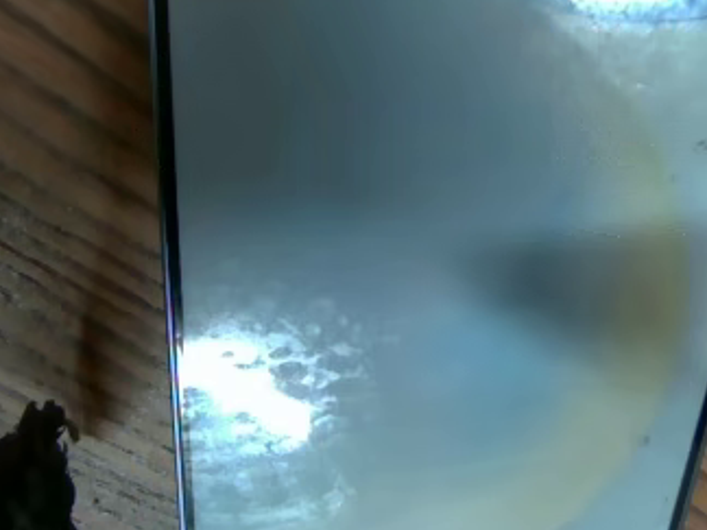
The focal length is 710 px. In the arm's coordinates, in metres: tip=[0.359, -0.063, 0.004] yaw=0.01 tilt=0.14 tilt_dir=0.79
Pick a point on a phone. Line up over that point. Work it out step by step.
Phone: at (489, 16)
Where the gripper would land: (399, 425)
Offset right in the picture ≈ 0.011 m
Offset up in the picture ≈ 0.058 m
Picture right, in the arm's axes = (cos(yaw), sin(yaw)) = (cos(0.01), sin(0.01)) = (1.000, 0.010)
Picture up, in the arm's axes = (-sin(yaw), cos(yaw)) = (-0.010, 1.000)
Move = offset right × picture right + offset up × picture up = 0.011 × (1.000, 0.010) + 0.058 × (-0.010, 1.000) = (0.010, 0.058) m
Goal = tip + move = (0.359, -0.063) + (0.010, 0.058) = (0.369, -0.005) m
Length of the move = √(0.010² + 0.058²) = 0.059 m
Lined up before moving (within 0.02 m)? 0.059 ≥ 0.02, so no
